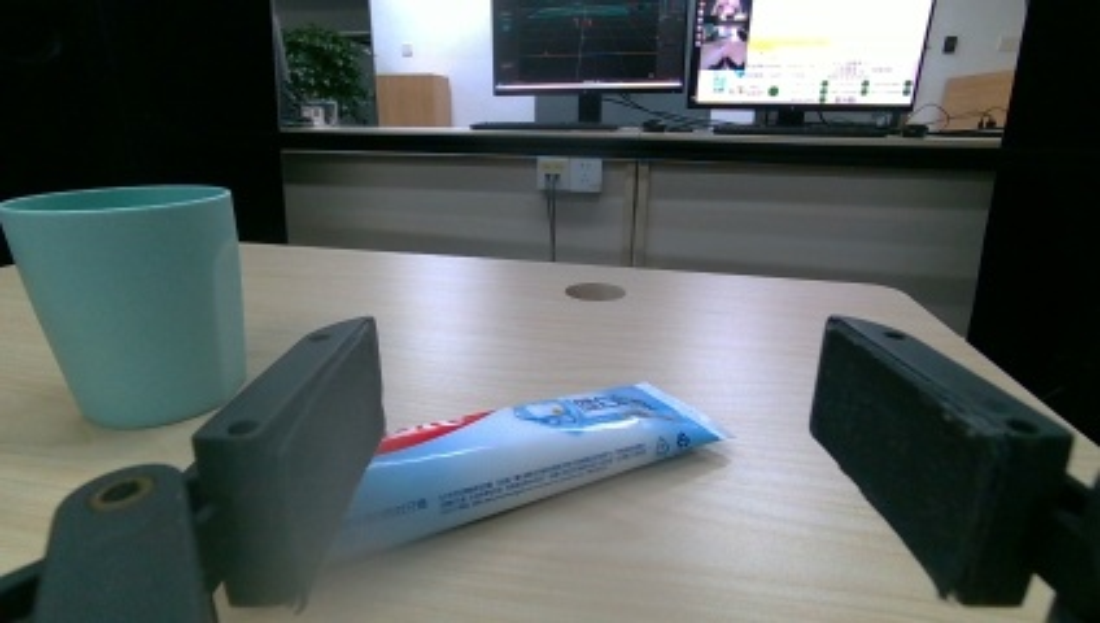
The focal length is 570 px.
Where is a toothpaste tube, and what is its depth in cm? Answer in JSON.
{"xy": [463, 468], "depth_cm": 19.0}
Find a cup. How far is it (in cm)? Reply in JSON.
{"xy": [123, 253], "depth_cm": 22.6}
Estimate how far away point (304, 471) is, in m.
0.07
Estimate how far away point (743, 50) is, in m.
1.58
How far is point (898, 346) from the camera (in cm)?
7.3
